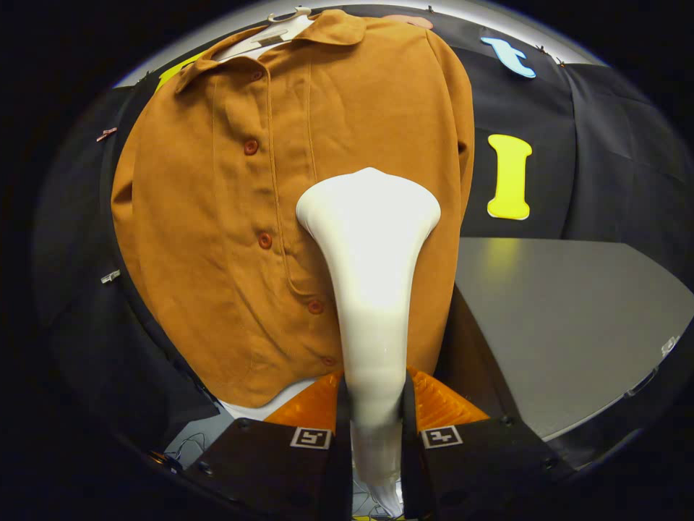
### I need to know which of the square black-and-white marker at [311, 437] and the white garment steamer at [369, 246] is farther from the camera.
The white garment steamer

### Give me the depth of the hanging shirt at [213, 239].
203 millimetres

### Find out if the grey worktop at [560, 325] is farther than 70 millimetres from the camera
Reply YES or NO.
YES

### How far is the hanging shirt at [213, 239] to the square black-and-white marker at [311, 437]?
206 millimetres

### What margin of depth does pixel [232, 341] have over pixel [234, 221]?
44 millimetres

### Say the depth of pixel [405, 307].
123 millimetres

